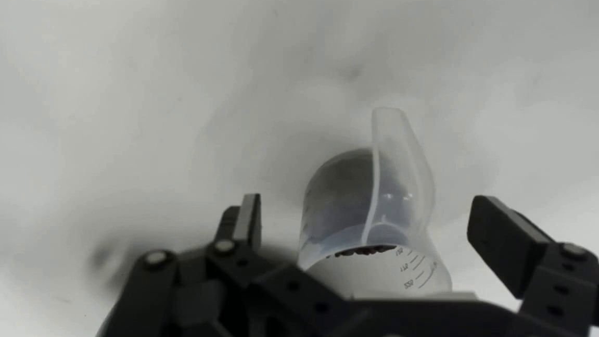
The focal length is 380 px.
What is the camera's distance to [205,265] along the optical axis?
11.2 cm

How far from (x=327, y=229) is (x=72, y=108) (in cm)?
17.7

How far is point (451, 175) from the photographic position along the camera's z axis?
0.269m

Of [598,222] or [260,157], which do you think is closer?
[260,157]

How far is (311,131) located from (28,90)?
0.583 ft

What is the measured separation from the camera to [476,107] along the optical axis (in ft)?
0.775

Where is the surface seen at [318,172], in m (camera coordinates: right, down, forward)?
(0.013, 0.003, 0.267)

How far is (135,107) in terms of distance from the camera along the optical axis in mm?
238

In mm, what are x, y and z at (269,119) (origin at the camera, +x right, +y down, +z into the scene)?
(-19, -31, 242)

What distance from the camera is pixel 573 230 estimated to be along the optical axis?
0.303m

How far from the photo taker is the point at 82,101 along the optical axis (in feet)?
0.774

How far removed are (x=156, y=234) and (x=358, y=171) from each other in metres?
0.177

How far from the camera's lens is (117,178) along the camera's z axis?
0.274 metres

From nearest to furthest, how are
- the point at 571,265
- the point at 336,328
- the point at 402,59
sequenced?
the point at 336,328 → the point at 571,265 → the point at 402,59

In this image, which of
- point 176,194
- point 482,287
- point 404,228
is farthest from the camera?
point 482,287

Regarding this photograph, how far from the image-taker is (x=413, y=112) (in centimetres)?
23.9

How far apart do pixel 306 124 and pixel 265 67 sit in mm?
46

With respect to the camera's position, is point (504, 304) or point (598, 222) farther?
point (504, 304)

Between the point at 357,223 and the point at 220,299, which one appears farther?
the point at 357,223

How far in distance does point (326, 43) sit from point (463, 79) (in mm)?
84

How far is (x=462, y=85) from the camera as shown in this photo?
8.96 inches

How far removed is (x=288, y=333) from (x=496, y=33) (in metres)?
0.197

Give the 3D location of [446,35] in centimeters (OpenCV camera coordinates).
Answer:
(8.0, -7.3, 21.0)
